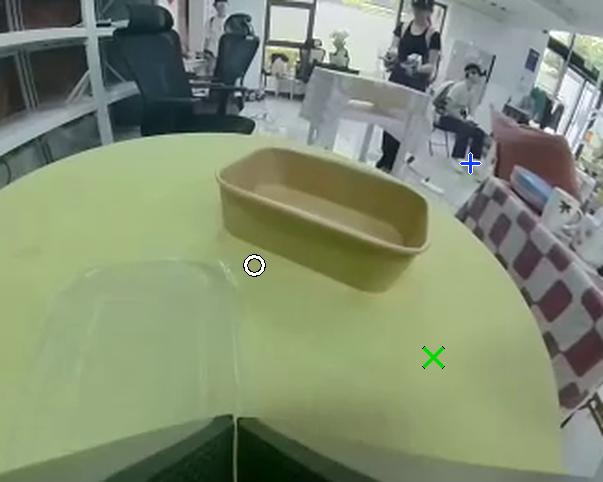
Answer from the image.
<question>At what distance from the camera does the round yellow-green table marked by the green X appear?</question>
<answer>176 millimeters</answer>
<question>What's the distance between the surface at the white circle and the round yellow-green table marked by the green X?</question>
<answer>142 millimeters</answer>
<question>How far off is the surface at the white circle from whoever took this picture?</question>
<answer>208 millimeters</answer>
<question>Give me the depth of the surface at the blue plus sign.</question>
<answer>3840 millimeters</answer>
